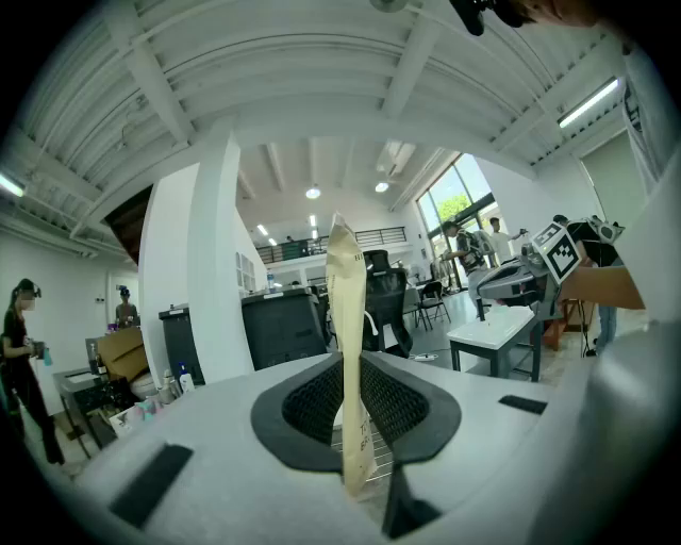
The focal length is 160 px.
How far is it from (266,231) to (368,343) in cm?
534.2

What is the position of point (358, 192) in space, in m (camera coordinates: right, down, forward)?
(0.550, -3.040, 5.686)

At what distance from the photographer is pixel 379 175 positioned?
5253mm

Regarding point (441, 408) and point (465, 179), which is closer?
point (441, 408)

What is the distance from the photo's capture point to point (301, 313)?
38.18 inches

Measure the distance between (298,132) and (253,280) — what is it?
2445 millimetres

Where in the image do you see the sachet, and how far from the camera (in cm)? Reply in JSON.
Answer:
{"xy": [347, 319], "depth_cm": 10.9}

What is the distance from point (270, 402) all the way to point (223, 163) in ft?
4.50

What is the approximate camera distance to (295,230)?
17.483ft

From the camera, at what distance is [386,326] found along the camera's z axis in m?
1.06

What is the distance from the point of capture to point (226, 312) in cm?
75.6

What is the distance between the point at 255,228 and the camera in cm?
505.6

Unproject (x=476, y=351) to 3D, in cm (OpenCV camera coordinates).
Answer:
(79.3, 47.7, 74.0)

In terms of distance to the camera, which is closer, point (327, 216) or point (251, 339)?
point (251, 339)

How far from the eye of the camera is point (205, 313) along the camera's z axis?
686mm

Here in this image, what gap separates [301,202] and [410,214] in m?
4.07

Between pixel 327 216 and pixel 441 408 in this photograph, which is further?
pixel 327 216

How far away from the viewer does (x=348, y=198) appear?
5.62 metres
